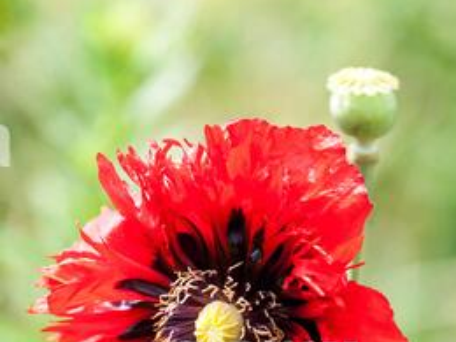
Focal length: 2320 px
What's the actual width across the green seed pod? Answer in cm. Roughly 1.8 centimeters.
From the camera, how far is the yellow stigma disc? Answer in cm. Roughly 56.3 centimeters.
